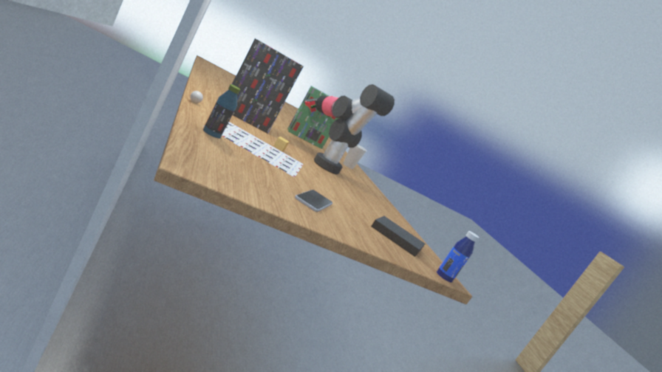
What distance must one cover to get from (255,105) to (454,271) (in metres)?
0.894

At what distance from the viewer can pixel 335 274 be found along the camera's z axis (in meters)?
2.467

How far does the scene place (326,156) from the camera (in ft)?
5.218

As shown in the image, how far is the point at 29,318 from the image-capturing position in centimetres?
117.6

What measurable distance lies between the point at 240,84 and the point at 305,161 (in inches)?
13.94

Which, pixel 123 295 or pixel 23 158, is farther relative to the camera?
pixel 23 158

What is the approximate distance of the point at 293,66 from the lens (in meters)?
1.548

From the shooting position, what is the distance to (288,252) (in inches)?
94.52

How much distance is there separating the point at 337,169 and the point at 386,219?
368mm

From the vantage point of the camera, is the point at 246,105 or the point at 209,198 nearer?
the point at 209,198

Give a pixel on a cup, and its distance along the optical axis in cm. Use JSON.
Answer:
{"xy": [354, 156], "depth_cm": 184.9}

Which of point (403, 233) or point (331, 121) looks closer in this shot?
point (403, 233)

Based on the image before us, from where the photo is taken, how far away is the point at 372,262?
102.8 cm

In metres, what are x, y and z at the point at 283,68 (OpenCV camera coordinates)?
(-0.167, -0.413, 1.546)

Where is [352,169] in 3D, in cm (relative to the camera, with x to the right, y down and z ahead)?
(9.3, -7.1, 188.1)

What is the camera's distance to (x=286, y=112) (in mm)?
2358

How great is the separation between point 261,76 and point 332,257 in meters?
1.406

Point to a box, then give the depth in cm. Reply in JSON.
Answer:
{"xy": [398, 235], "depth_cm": 119.9}

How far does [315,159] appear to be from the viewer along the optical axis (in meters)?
1.594
